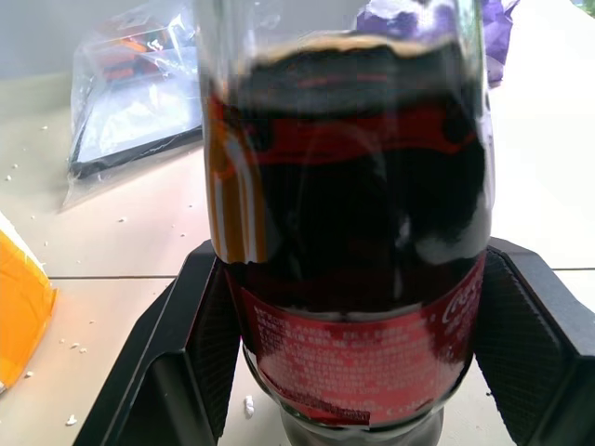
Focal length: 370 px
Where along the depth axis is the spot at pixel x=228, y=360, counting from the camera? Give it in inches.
About 3 inches.
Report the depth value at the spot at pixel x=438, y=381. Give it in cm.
About 6 centimetres.
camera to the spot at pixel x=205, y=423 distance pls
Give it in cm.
About 6 centimetres.
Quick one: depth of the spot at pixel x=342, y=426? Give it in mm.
About 65 millimetres.
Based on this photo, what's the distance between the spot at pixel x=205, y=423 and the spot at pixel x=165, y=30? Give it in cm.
About 44 centimetres.
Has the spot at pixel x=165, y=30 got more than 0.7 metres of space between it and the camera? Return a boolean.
False
